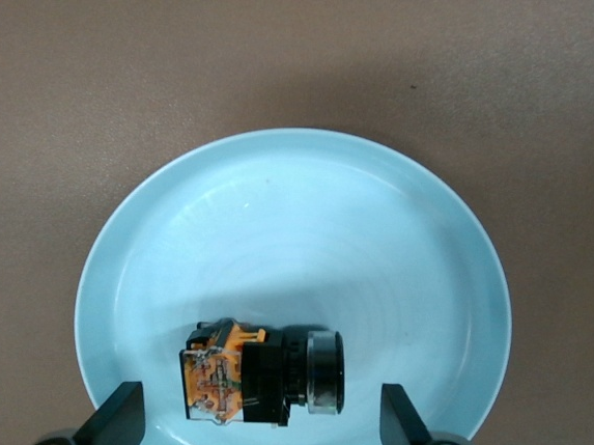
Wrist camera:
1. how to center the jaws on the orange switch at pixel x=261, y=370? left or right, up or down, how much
Left 0.0 inches / up 0.6 inches
